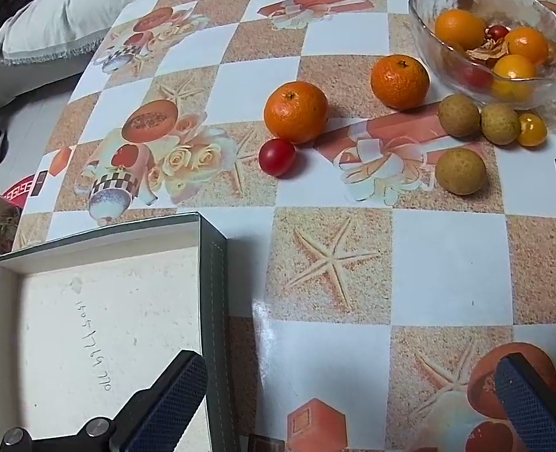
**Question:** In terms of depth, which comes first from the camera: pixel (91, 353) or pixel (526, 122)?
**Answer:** Pixel (526, 122).

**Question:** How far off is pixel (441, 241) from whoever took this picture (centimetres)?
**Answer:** Approximately 17 cm.

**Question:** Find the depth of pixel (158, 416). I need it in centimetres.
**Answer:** Looks like 8 cm.

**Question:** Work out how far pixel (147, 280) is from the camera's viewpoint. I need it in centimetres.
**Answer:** It's about 20 cm away.

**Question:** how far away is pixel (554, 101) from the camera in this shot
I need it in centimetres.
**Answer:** Depth: 18 cm.

